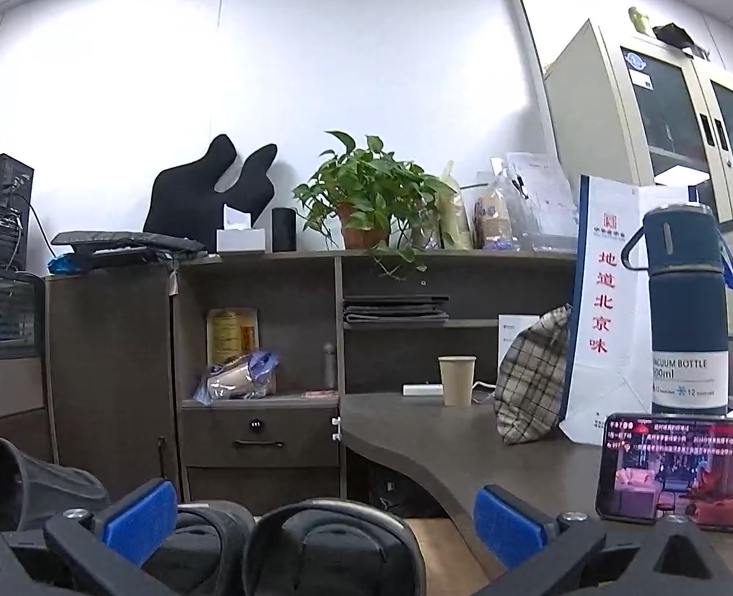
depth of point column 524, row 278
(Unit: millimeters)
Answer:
1432 millimeters
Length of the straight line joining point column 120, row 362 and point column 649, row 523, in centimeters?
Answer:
115.7 centimeters
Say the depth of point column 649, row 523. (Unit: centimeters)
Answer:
25.4 centimeters
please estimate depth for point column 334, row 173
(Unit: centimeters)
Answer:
115.0 centimeters
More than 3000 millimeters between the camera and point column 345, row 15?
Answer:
No
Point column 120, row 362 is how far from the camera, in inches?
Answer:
41.8 inches
